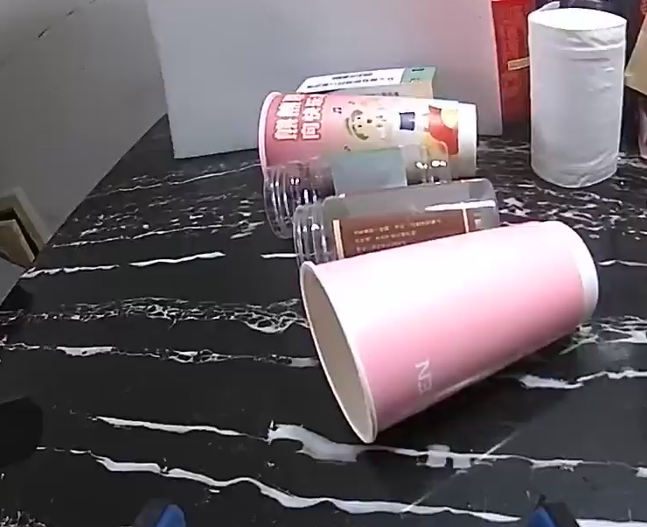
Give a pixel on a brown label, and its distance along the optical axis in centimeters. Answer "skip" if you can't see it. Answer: (399, 228), 31 centimetres
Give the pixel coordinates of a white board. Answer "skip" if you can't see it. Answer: (323, 10)
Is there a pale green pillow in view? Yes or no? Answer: No
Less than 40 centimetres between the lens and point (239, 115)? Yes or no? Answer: No
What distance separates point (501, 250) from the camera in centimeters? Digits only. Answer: 25
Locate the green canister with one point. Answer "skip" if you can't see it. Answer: skip
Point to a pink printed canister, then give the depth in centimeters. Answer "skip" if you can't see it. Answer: (367, 129), 40 centimetres
